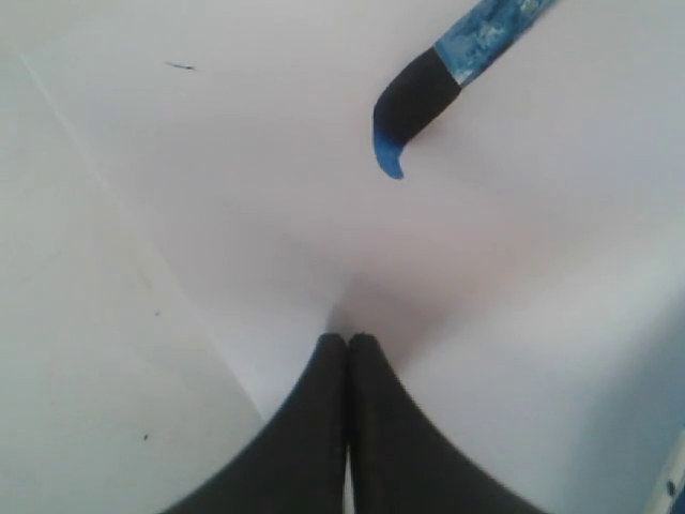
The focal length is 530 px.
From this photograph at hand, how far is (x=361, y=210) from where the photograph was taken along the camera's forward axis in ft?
0.459

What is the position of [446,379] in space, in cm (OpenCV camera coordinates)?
(2.6, 3.6, 12.9)

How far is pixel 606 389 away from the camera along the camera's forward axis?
135mm

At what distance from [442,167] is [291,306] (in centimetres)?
5.8

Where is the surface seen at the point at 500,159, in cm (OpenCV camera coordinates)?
(4.6, -2.2, 15.3)

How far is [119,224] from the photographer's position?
0.417 feet

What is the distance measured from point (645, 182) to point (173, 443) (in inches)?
5.85

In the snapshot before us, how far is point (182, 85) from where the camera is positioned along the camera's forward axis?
5.54 inches

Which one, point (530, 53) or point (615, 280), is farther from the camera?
point (530, 53)

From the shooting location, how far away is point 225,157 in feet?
0.449

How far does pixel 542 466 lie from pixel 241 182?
0.100 m

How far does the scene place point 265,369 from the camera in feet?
0.403

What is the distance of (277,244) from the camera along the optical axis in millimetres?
133

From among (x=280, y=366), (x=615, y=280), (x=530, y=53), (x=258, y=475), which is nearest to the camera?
(x=258, y=475)

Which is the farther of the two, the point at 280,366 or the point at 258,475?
the point at 280,366

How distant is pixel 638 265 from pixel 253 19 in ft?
0.424

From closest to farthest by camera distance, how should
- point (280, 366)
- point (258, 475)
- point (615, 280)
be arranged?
point (258, 475) → point (280, 366) → point (615, 280)

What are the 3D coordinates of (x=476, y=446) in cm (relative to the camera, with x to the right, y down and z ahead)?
(3.2, 5.0, 12.4)

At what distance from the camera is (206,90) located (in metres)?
0.142

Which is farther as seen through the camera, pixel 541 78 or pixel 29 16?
pixel 541 78

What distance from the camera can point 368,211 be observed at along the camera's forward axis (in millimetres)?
140

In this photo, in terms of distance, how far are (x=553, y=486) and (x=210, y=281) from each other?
9.4 cm

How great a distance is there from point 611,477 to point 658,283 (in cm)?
5.5
